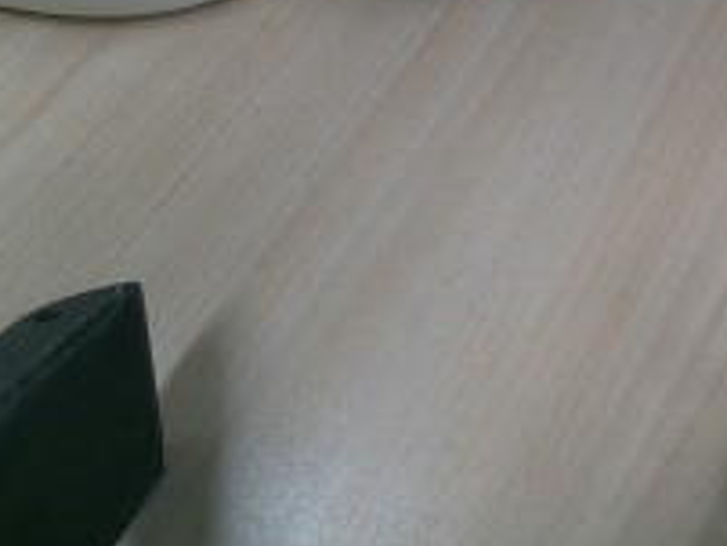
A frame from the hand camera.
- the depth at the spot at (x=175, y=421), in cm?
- Approximately 10.7 cm.
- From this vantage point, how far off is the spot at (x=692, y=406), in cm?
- Approximately 10.1 cm.
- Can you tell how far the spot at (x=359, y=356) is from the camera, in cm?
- Approximately 10.9 cm.
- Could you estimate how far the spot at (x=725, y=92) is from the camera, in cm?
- Approximately 12.4 cm.
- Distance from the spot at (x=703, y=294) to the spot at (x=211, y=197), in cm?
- Approximately 7.5 cm.
